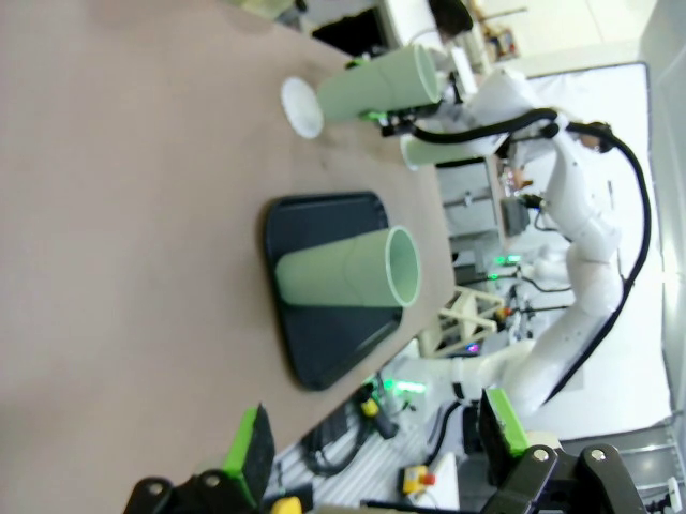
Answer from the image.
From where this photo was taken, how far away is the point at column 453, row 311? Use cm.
211.5 cm.
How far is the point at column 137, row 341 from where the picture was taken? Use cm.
31.2 cm.
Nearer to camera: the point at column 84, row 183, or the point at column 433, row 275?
The point at column 84, row 183.
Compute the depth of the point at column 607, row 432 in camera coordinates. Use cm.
275.4 cm.
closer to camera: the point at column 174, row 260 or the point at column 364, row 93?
The point at column 174, row 260.
